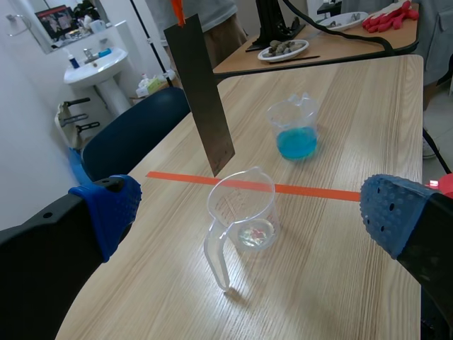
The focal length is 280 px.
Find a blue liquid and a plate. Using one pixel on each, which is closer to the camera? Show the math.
Blue liquid: at (296, 143), depth: about 50.6 cm
Plate: at (290, 56), depth: about 92.4 cm
Comparison: 50.6 < 92.4
Closer: blue liquid
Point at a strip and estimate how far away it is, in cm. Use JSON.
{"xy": [342, 195], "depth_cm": 42.7}
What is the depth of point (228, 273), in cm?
38.4
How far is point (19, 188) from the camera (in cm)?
125.0
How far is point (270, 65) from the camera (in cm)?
94.9
